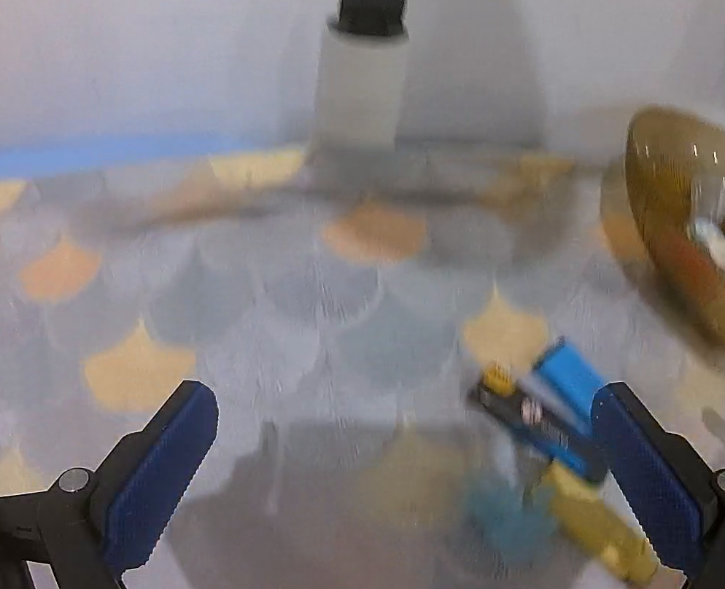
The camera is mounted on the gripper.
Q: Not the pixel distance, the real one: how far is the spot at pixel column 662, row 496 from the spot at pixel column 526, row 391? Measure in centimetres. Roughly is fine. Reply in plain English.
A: The estimated distance from the spot at pixel column 526, row 391 to the spot at pixel column 662, row 496 is 14 centimetres.
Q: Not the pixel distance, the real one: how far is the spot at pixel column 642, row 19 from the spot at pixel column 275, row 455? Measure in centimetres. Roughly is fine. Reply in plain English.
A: The estimated distance from the spot at pixel column 275, row 455 to the spot at pixel column 642, row 19 is 38 centimetres.
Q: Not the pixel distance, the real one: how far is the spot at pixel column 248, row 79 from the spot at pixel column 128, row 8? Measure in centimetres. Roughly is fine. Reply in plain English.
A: The estimated distance from the spot at pixel column 128, row 8 to the spot at pixel column 248, row 79 is 10 centimetres.
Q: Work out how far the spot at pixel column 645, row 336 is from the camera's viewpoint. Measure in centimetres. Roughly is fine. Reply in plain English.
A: Measured from the camera, the spot at pixel column 645, row 336 is 24 centimetres away.
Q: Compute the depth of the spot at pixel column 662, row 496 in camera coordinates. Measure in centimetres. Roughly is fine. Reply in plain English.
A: The spot at pixel column 662, row 496 has a depth from the camera of 7 centimetres.
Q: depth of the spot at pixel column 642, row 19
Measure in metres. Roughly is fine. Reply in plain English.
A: From where the picture was taken, the spot at pixel column 642, row 19 is about 0.25 metres away.
